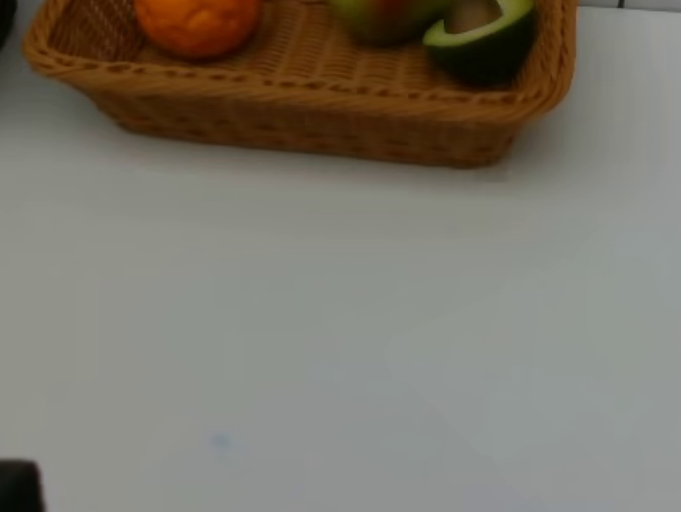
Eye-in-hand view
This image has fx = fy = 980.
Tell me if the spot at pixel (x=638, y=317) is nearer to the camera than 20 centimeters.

no

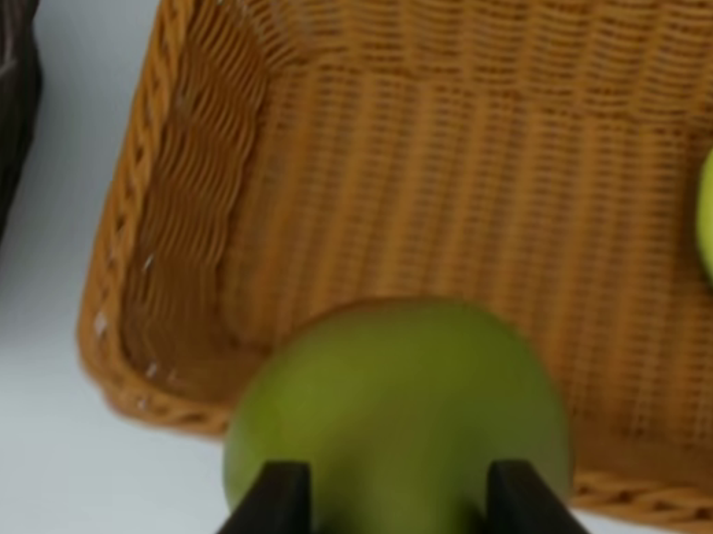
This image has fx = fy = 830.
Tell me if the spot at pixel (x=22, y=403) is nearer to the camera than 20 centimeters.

no

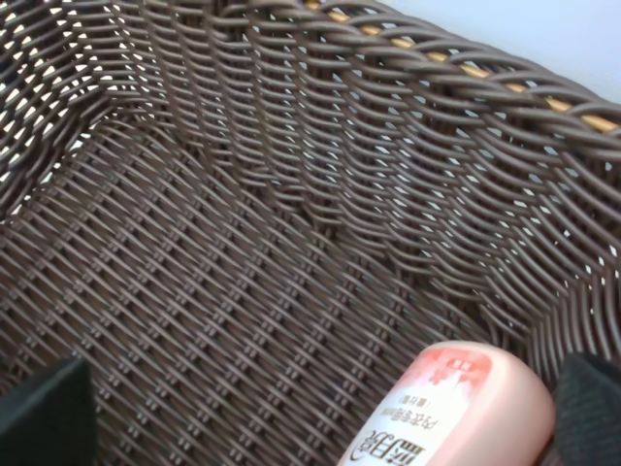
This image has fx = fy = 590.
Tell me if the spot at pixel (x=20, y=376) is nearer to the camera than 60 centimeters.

yes

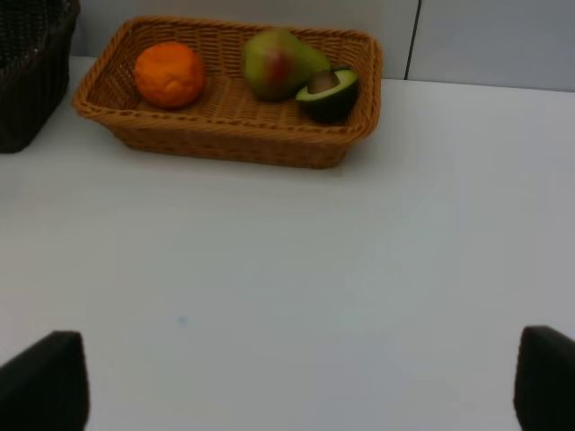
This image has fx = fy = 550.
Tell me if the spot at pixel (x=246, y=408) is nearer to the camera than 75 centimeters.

yes

